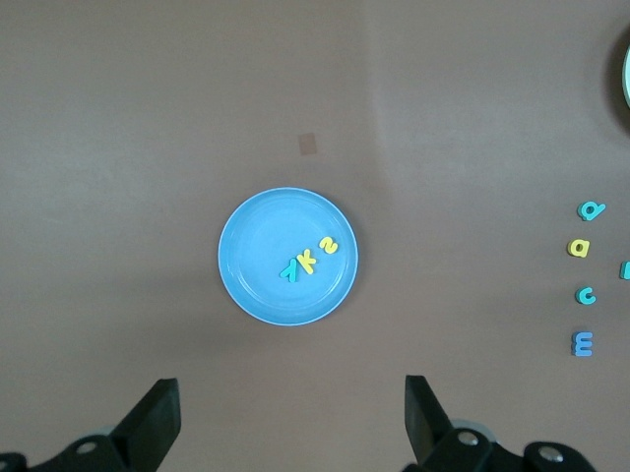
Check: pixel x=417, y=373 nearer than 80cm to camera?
yes
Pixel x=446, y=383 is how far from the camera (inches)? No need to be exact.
It's about 23in away.
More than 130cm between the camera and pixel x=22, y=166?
no
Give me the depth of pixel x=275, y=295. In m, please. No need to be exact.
Pixel x=275, y=295 sits about 0.56m away.
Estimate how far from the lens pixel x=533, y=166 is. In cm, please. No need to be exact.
Roughly 54cm from the viewpoint.
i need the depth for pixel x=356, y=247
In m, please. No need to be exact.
Around 0.53m.
